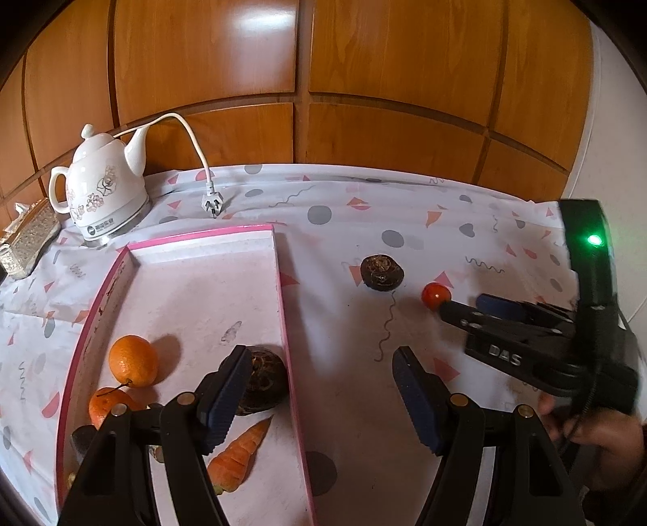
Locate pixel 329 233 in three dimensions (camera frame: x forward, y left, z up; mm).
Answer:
(302, -10, 60)

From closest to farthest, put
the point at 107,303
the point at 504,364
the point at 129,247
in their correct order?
the point at 504,364
the point at 107,303
the point at 129,247

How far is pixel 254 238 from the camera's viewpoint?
256 millimetres

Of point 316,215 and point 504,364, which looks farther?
point 316,215

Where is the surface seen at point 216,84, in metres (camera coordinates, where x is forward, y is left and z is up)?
(0.293, 0.176, 0.333)

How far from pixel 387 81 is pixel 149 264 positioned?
45.5 centimetres

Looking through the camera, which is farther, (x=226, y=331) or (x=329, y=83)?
(x=329, y=83)

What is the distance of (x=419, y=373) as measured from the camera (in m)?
0.089

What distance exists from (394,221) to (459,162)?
26.3cm

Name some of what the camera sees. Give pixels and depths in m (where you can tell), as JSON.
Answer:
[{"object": "carrot", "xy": [239, 457], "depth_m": 0.111}, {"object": "tissue box", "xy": [28, 247]}, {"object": "white floral kettle", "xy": [103, 189]}, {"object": "pink-rimmed tray", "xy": [236, 287], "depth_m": 0.225}]

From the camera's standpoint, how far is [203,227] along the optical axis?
26.6 centimetres

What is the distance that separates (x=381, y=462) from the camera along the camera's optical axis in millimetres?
127

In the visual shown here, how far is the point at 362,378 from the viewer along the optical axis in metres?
0.173

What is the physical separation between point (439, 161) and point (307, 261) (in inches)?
14.62

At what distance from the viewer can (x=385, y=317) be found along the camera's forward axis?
219 millimetres

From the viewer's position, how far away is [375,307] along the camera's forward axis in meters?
0.227

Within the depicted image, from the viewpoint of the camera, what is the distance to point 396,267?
0.244 meters

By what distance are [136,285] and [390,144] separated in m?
0.456
